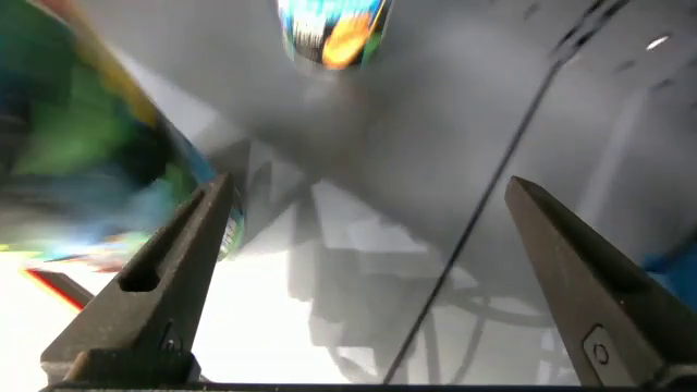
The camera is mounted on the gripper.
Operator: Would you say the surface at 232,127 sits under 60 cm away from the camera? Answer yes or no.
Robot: Yes.
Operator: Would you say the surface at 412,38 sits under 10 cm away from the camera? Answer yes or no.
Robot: No.
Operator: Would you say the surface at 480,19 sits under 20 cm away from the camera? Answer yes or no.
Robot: No.
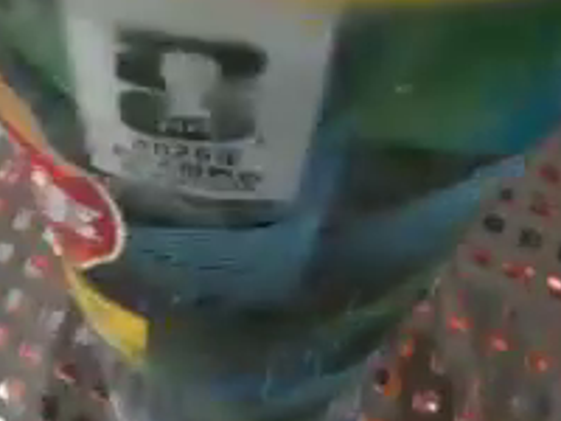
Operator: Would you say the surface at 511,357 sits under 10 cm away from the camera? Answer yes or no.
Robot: No.
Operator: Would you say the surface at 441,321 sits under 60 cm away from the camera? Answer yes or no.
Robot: Yes.
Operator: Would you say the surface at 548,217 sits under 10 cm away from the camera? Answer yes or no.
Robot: No.
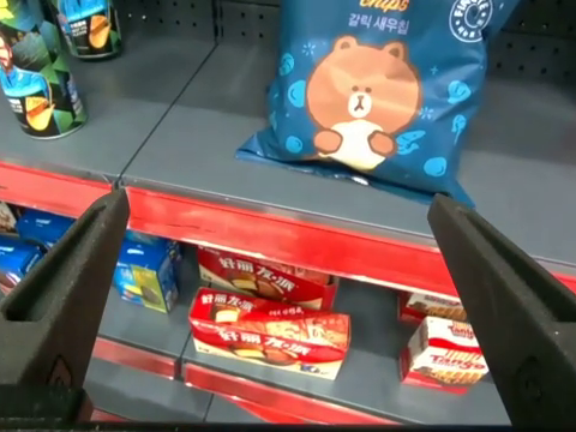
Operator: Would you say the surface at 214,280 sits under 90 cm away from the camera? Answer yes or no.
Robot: Yes.
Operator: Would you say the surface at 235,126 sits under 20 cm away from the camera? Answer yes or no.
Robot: No.
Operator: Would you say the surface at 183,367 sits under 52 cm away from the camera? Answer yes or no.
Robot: No.
